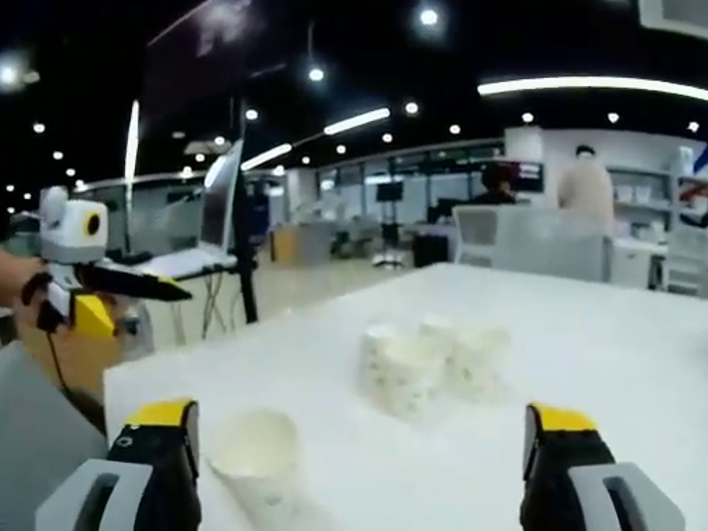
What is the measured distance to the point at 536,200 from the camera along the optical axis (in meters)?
2.60

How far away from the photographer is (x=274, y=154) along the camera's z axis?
220.02 inches

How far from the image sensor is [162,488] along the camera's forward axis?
0.146 ft

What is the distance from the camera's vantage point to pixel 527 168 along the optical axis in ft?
8.26

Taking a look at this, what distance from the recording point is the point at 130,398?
1.009ft

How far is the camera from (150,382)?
357 millimetres

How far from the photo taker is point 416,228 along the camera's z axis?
499.0 cm

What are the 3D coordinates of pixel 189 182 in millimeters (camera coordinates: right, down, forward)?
(-3345, -1718, 5199)

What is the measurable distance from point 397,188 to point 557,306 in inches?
170.09

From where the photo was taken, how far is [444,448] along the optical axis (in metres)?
0.25

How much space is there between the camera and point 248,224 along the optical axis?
2.410 feet

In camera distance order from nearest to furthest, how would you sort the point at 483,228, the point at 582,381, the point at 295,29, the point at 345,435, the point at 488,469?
the point at 488,469 < the point at 345,435 < the point at 582,381 < the point at 295,29 < the point at 483,228

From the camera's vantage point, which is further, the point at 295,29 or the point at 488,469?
the point at 295,29

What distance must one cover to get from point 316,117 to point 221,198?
4.81 meters

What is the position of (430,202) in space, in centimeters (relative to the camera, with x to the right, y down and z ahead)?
(143.3, -119.7, 533.9)

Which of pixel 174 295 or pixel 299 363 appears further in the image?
pixel 299 363

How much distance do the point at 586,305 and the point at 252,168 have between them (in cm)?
587.2

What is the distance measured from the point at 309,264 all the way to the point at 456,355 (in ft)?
16.82

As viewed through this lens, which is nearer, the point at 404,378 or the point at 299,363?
the point at 404,378

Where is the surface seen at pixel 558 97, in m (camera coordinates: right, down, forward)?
(3.237, -2.727, 3.297)

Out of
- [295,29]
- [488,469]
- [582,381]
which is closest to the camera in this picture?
[488,469]

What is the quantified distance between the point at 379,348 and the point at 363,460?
13.0 centimetres

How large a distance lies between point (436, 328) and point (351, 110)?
491.4cm
